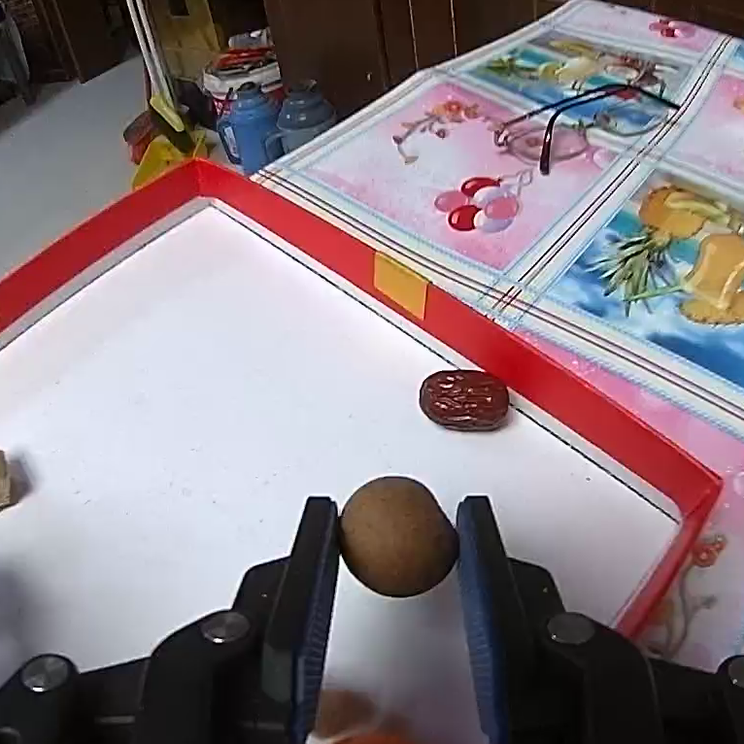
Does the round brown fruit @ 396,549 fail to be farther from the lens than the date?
yes
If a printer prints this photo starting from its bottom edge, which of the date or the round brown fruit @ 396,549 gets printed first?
the round brown fruit
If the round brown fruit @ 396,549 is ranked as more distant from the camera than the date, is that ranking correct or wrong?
wrong
